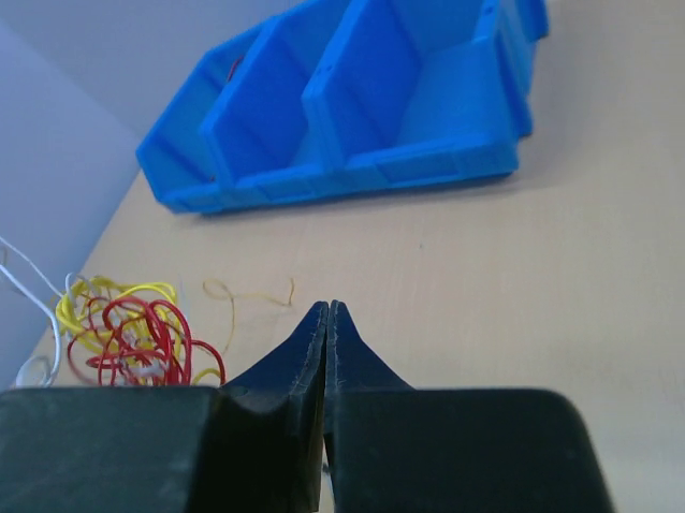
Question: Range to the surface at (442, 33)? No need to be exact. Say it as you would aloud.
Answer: Forty-seven centimetres.

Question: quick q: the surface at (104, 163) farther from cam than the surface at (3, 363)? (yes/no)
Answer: Yes.

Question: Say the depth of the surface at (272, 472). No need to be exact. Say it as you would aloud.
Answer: Five centimetres.

